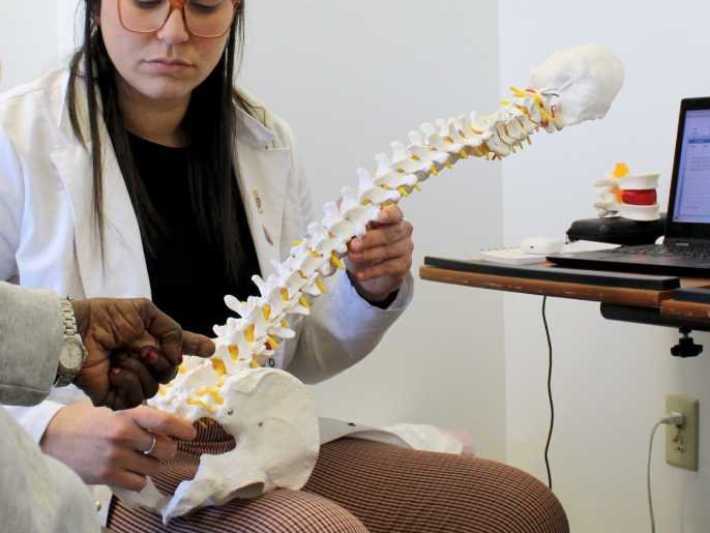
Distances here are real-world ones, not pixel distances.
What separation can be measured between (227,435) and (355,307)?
31 centimetres

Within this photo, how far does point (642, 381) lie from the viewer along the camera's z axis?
7.98 ft

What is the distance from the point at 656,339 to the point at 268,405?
123 cm

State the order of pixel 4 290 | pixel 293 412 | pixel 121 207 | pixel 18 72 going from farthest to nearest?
pixel 18 72
pixel 121 207
pixel 293 412
pixel 4 290

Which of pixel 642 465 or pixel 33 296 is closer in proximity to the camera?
pixel 33 296

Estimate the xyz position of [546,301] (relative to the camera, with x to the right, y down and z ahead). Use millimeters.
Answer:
(404, 72, 2609)

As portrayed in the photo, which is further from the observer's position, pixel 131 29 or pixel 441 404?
pixel 441 404

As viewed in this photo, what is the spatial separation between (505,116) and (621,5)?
95 cm

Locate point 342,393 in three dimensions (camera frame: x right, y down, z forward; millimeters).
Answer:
(-27, 247, 2415)

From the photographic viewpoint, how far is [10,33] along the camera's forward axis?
227cm

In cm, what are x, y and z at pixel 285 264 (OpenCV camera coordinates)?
(-9, 0, 147)

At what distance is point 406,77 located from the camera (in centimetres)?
252

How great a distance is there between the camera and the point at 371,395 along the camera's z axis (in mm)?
2477

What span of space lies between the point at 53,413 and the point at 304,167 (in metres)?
0.97

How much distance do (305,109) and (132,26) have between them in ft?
2.46

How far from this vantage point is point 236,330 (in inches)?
53.8

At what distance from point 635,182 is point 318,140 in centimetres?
63

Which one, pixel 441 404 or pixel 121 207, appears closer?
pixel 121 207

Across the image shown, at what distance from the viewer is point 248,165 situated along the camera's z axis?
5.99ft

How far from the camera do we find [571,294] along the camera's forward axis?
168 cm

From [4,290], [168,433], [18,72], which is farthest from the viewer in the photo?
[18,72]

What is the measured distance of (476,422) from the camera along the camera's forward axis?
2682 mm

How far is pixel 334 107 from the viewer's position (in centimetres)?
242
